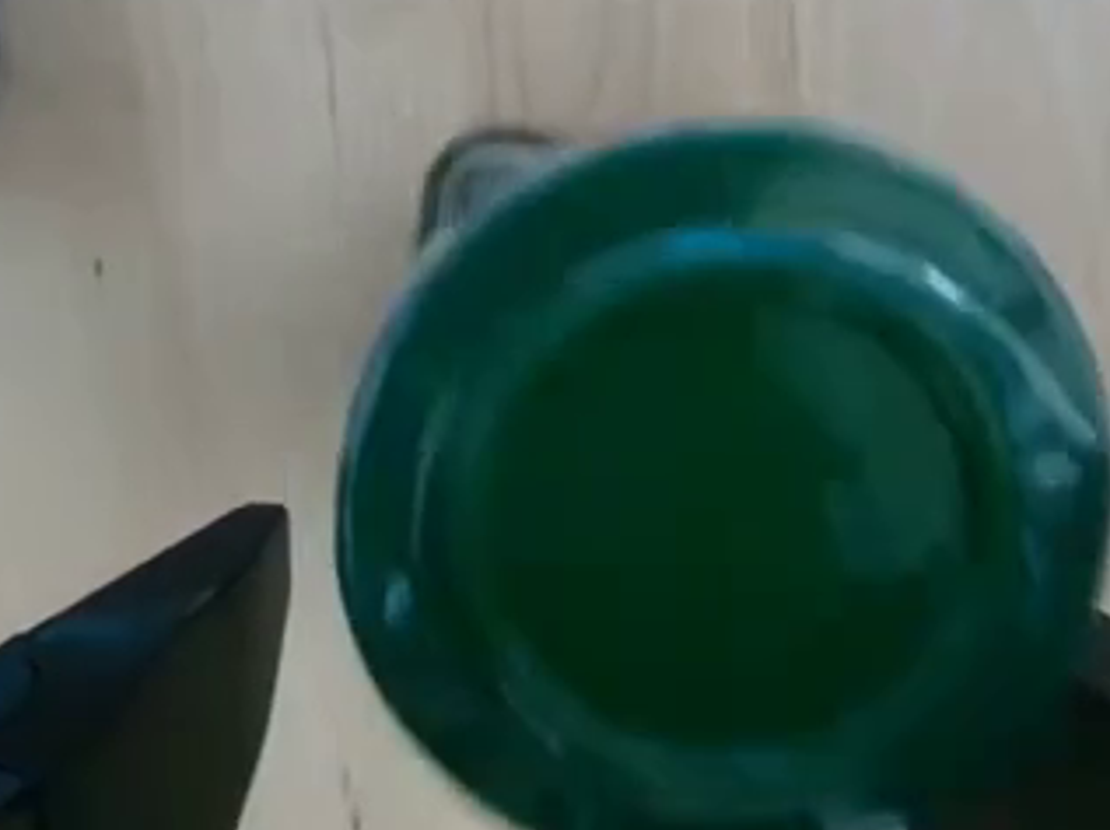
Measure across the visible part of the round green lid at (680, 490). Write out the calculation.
Physical size ≈ 4.5 cm
Edges: (339, 458), (1106, 531)
Size in pixels = √((1106 − 339)² + (531 − 458)²) = 770 px
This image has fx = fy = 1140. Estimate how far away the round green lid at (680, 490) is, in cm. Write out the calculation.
Depth = focal length × physical size / size in pixels = 1140 × 4.5 / 770 = 6.7 cm
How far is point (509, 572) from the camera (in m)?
0.064
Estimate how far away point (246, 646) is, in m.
0.089
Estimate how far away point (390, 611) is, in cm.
6.6
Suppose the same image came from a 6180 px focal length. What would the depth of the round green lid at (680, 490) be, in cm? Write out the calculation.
Depth = focal length × physical size / size in pixels = 6180 × 4.5 / 770 = 36.1 cm
